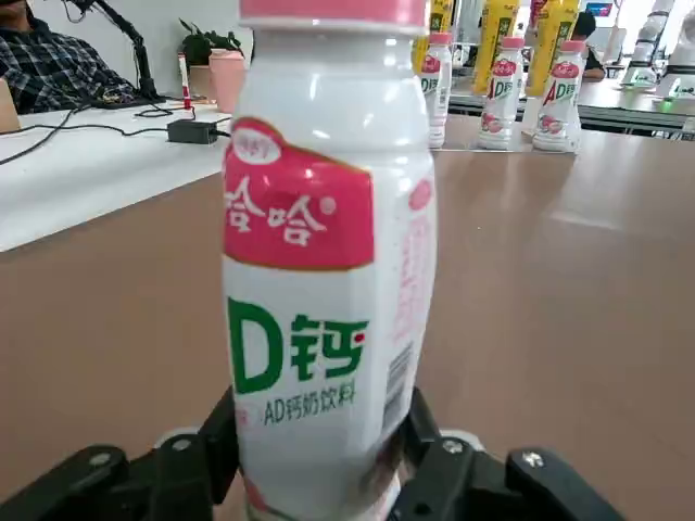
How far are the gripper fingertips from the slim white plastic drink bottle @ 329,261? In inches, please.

Approx. 3.5 inches.

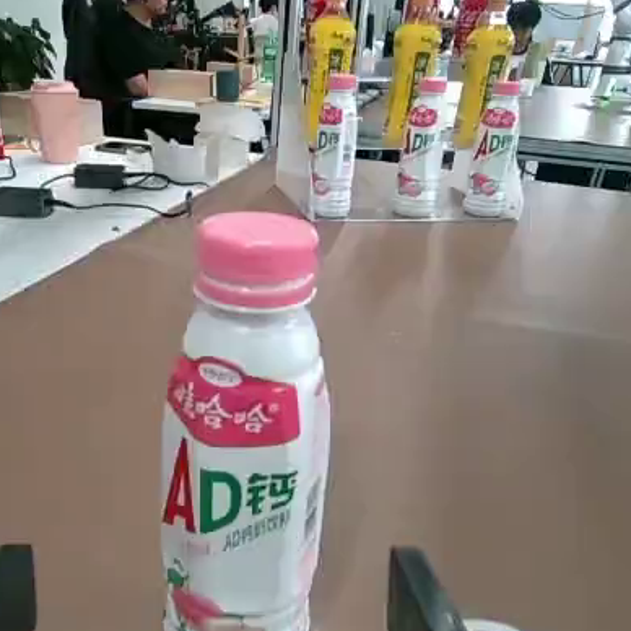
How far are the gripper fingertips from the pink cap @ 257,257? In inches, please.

Approx. 3.4 inches.

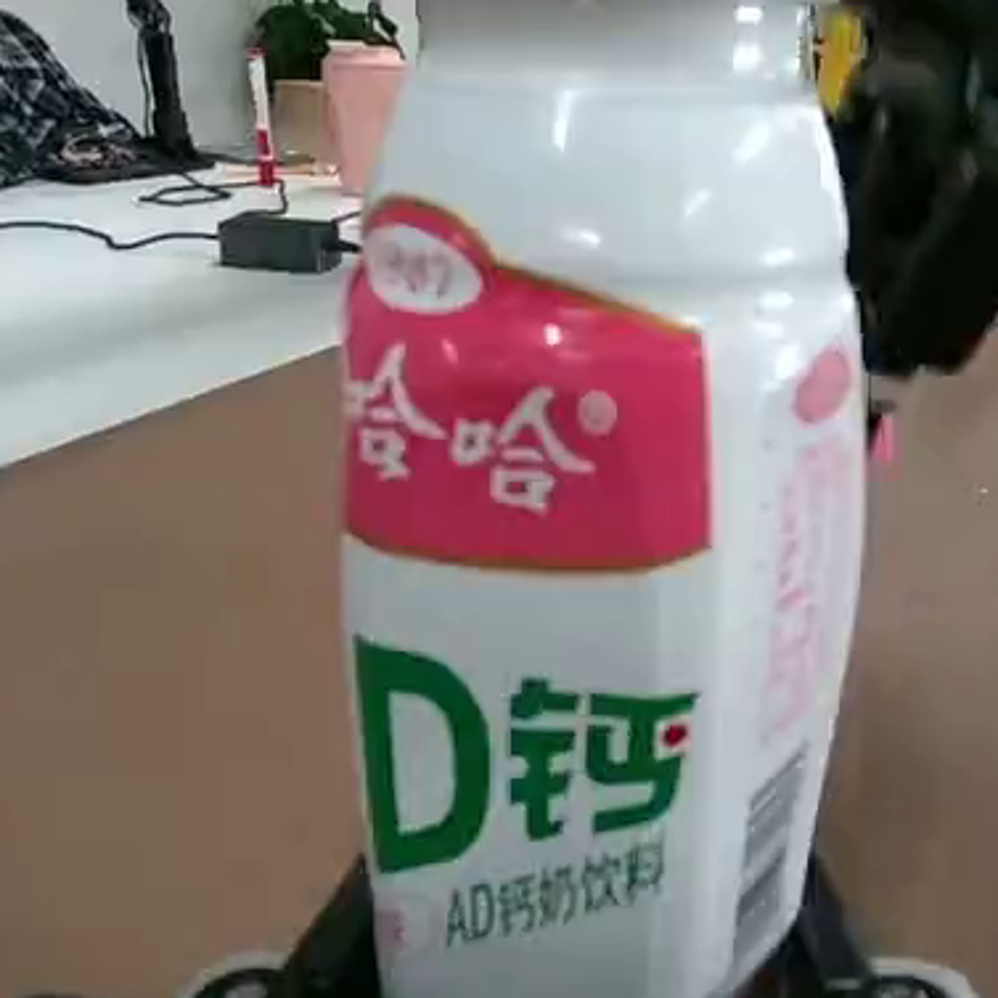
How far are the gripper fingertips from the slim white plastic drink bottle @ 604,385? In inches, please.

Approx. 4.0 inches.

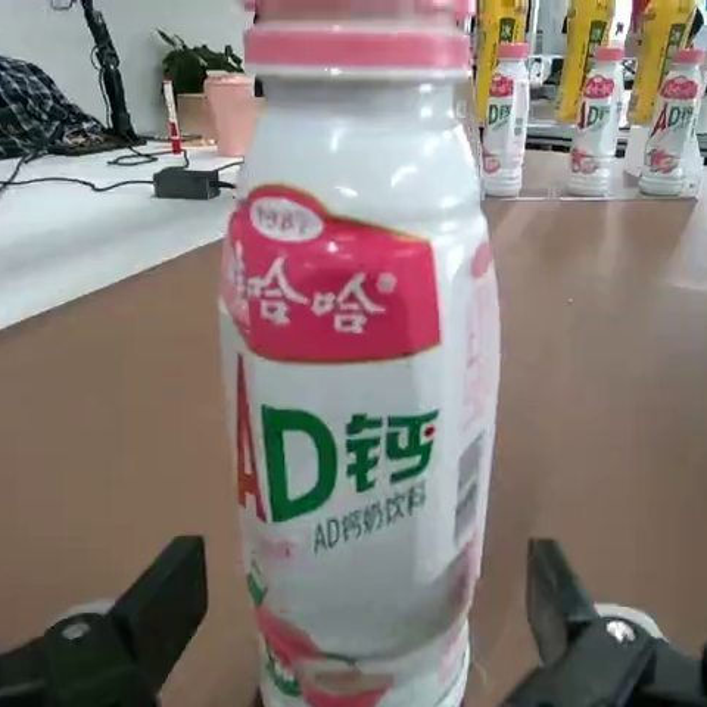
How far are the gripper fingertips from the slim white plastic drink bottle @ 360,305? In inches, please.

Approx. 3.3 inches.

